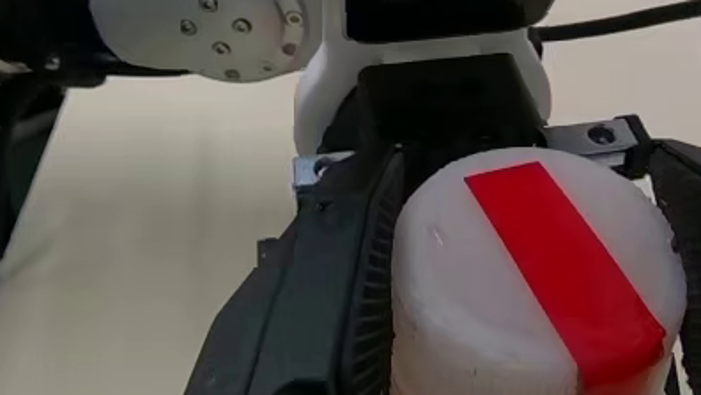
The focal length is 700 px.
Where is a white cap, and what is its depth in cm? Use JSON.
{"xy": [540, 275], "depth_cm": 8.3}
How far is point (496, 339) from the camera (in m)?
0.077
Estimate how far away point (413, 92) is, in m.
0.148
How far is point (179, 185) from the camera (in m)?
0.324
